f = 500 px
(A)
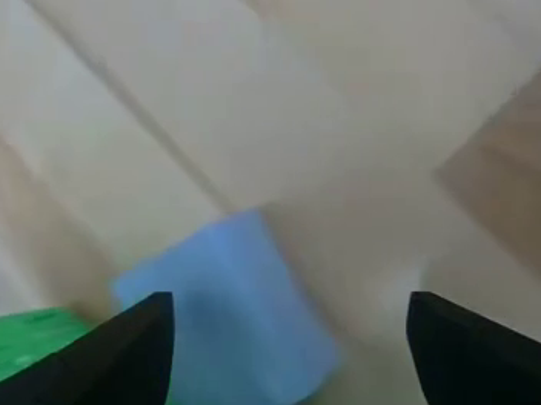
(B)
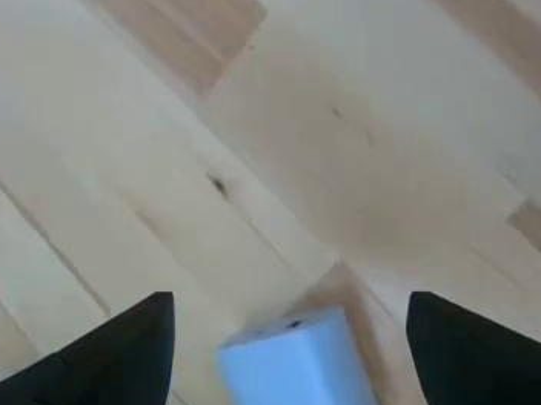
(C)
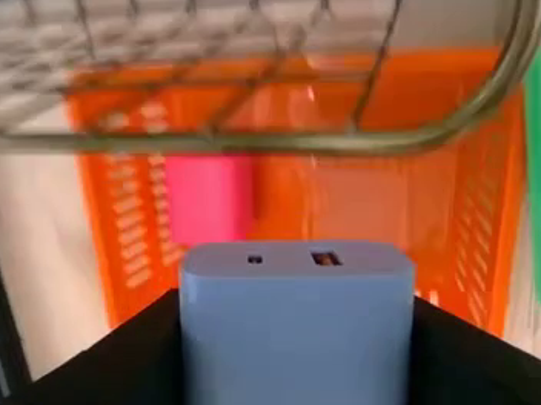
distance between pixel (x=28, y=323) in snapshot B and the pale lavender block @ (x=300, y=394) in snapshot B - 142 mm.
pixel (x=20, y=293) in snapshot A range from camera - 182 mm.
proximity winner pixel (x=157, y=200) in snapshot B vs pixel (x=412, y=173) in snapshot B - Pixel (x=412, y=173) in snapshot B.
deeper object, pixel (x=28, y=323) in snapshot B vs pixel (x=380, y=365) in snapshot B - Pixel (x=28, y=323) in snapshot B.
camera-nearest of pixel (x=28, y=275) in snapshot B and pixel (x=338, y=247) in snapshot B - Pixel (x=338, y=247) in snapshot B.
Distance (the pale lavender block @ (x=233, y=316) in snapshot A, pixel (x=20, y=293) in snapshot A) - 104 mm.
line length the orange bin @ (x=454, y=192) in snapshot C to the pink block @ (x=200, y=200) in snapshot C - 105 mm.
